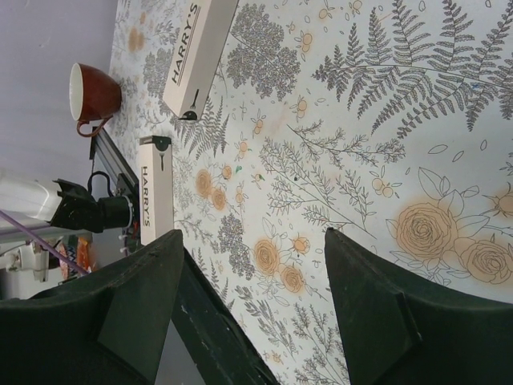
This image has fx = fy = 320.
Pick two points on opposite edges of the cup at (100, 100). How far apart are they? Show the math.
True span ≈ 10.7 cm
Endpoints: (70, 100), (121, 100)
Span in pixels = 121 − 70 = 51 px
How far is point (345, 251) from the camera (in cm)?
11.5
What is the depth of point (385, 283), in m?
0.083
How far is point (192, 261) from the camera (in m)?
0.480
